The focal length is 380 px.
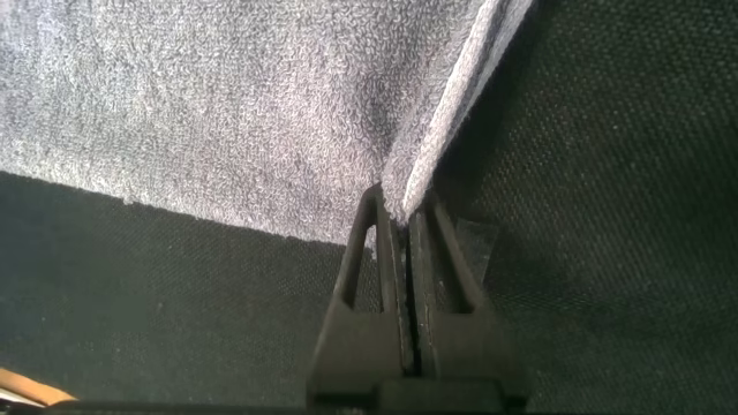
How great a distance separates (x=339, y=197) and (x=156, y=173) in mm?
82

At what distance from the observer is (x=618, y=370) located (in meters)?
0.129

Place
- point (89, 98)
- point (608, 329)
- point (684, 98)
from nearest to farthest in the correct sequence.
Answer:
point (684, 98)
point (608, 329)
point (89, 98)

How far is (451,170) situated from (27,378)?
0.315 m

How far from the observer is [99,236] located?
0.611 feet

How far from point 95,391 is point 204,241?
154 mm

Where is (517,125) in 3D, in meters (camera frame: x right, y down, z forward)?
(0.046, -0.026, 0.114)

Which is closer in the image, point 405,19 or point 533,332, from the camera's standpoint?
point 405,19

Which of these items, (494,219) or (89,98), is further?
(89,98)

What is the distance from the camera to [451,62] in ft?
0.360

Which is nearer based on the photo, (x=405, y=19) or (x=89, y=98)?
(x=405, y=19)

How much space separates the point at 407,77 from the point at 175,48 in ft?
0.281

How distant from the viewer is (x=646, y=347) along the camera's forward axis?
4.86 inches

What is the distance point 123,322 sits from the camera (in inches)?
7.93

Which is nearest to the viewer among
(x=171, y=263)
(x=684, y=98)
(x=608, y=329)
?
(x=684, y=98)

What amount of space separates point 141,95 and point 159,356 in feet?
0.455

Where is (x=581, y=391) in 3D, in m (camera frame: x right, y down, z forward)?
(0.079, 0.066, 0.135)

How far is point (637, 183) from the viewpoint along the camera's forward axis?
0.358 feet

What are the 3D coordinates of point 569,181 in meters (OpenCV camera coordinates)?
(0.062, -0.009, 0.114)

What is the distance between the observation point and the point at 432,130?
11.5 centimetres

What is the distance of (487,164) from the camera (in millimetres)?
120

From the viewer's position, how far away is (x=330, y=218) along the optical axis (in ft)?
0.458
